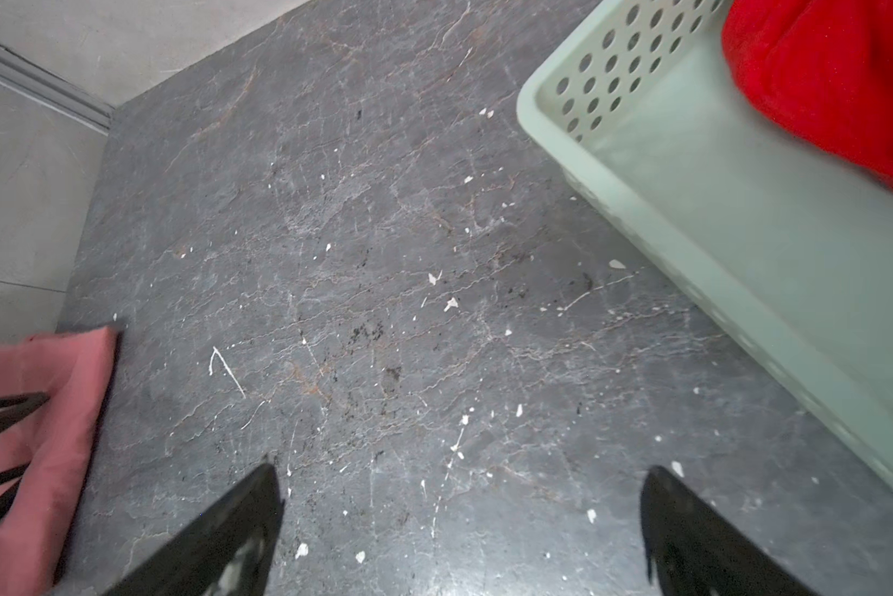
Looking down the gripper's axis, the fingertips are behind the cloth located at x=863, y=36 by 13.1 cm.
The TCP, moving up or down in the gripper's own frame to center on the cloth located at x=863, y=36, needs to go 10.2 cm up.
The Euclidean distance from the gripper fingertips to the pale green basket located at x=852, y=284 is 21.0 cm.
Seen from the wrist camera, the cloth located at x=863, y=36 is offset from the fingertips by 18.5 cm to the right.
